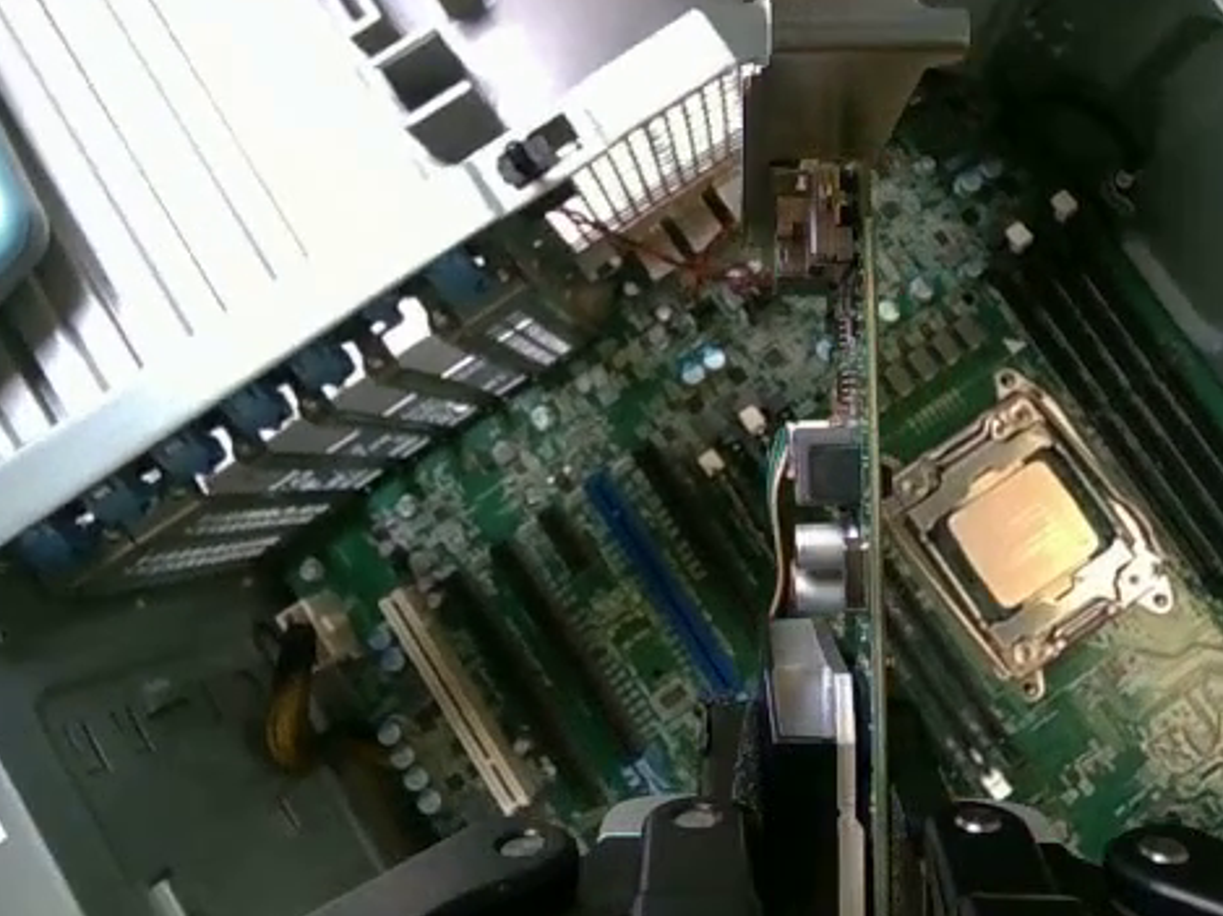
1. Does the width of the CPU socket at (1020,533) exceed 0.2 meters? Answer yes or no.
No
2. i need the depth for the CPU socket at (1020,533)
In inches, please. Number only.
14.1
